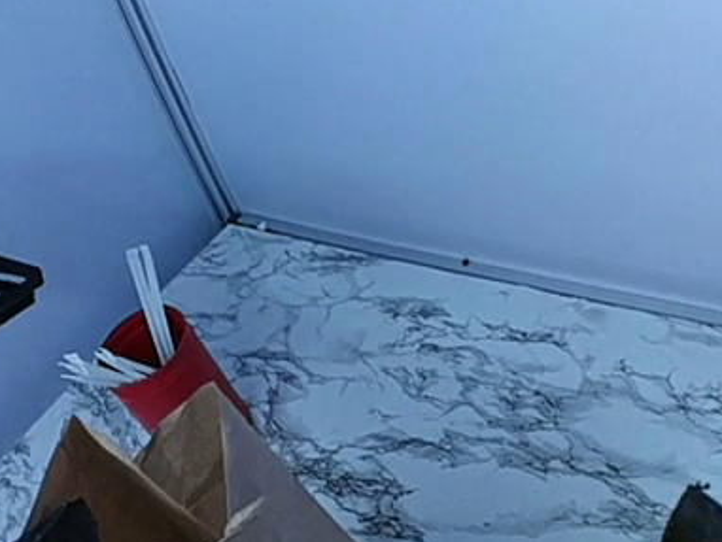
Q1. How far away from the viewer does the point at (125,119) sit?
A1. 89.8 cm

Q2. Camera-to-point at (369,350) range?
A2. 73.7 cm

Q3. Estimate, in the real 3D scene, the distance from the point at (212,61) to the point at (637,138).
A3. 56.6 cm

Q4. Estimate how far from the lens the point at (611,74) is.
A4. 53.5 cm

Q5. What's the spatial distance between the point at (125,119) and the point at (590,101)?
A5. 65.4 cm

Q6. distance camera the point at (605,40)
A6. 51.5 cm

Q7. depth of the point at (590,101)
A7. 56.6 cm

